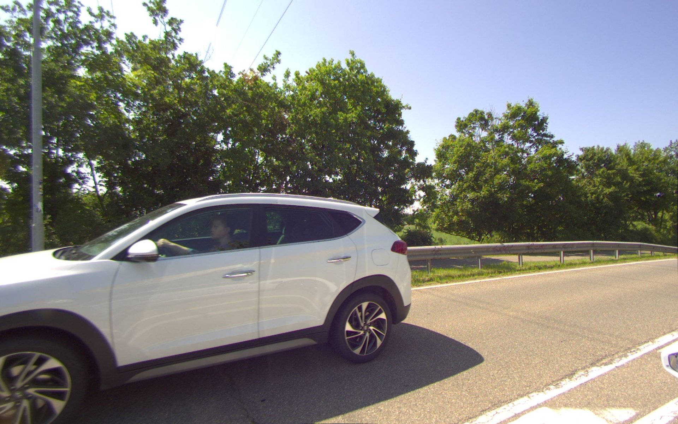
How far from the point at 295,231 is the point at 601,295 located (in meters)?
6.51

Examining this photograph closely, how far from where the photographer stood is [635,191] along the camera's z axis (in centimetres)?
2879

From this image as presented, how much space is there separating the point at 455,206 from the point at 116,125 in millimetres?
18290

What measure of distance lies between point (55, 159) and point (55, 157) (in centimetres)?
8

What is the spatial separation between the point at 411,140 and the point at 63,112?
11825 millimetres

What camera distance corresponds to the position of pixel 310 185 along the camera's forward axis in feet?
43.2

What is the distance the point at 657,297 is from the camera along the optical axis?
6.65m

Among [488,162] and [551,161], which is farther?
[551,161]

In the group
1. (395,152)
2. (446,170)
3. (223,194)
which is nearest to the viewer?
(223,194)

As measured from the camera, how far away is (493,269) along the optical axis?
379 inches

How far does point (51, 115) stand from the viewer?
334 inches

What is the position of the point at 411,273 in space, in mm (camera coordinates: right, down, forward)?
(776, 631, 3862)

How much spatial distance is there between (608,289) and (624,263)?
5.89 metres

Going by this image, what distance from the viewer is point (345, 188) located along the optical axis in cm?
1371

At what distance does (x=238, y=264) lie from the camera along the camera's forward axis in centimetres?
295

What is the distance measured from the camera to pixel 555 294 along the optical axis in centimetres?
683

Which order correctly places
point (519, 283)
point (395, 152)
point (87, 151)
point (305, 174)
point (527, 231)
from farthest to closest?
point (527, 231), point (395, 152), point (305, 174), point (87, 151), point (519, 283)

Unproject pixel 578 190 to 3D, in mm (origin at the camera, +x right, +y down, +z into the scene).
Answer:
(15531, -1525, 22809)

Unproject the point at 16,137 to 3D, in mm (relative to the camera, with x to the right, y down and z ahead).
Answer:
(-7843, -1791, 8386)

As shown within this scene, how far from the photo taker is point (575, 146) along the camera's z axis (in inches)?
1076

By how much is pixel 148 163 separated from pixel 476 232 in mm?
18506

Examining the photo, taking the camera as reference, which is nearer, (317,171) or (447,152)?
(317,171)

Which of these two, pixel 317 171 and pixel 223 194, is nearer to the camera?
pixel 223 194
